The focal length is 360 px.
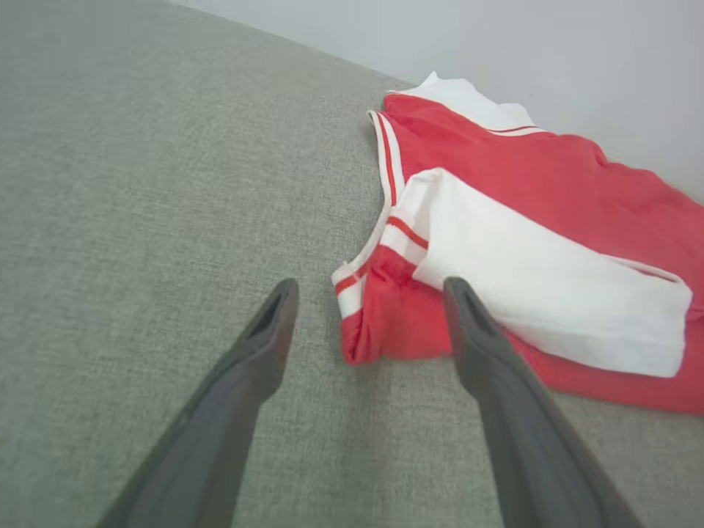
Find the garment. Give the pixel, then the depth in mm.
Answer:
[556, 242], 163 mm

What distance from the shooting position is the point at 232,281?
0.143 meters

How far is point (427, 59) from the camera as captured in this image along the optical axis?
504 mm

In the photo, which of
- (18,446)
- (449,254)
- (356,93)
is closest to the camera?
(18,446)

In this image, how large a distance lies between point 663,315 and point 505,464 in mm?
151

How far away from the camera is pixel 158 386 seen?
0.115 metres

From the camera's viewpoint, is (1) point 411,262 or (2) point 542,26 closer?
(1) point 411,262

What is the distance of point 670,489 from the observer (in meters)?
0.140

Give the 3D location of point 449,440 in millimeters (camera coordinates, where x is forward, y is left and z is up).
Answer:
(128, -37, -66)

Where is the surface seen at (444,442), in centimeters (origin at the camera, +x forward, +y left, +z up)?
(12.7, -3.4, -6.7)

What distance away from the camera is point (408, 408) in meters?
0.132

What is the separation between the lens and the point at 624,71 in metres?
0.502

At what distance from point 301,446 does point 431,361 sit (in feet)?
0.201

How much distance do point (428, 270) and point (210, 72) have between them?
20.6 cm

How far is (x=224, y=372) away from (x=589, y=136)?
694 mm

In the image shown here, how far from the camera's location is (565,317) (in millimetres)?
147

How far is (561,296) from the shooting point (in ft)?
0.492

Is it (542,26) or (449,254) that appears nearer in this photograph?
(449,254)
